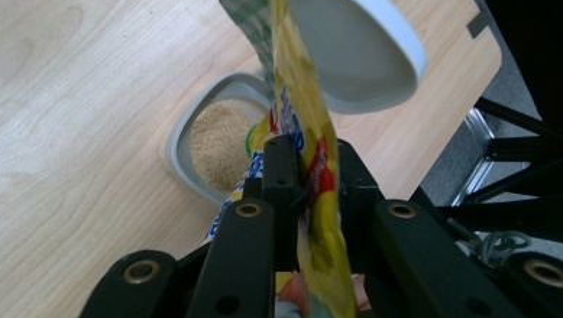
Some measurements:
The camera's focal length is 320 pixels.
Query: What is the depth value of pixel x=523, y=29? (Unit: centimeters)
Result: 111.1 centimeters.
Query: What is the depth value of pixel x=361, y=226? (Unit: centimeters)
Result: 8.4 centimeters.
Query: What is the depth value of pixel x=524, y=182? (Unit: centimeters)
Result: 126.9 centimeters.
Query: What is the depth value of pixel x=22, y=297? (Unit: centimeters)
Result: 21.6 centimeters.
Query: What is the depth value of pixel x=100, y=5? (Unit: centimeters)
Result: 23.4 centimeters.
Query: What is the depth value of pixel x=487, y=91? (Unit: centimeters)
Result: 141.7 centimeters.
